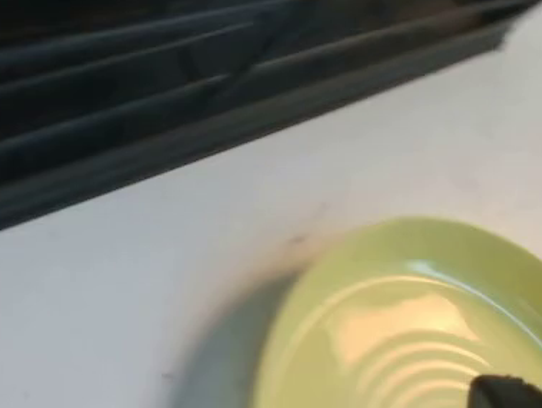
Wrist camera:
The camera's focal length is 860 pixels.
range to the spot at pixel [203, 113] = 298 mm
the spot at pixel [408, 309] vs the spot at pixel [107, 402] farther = the spot at pixel [408, 309]
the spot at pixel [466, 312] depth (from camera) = 320 mm
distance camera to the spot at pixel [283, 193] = 318 mm
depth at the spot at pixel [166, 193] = 295 mm
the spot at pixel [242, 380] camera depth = 270 mm
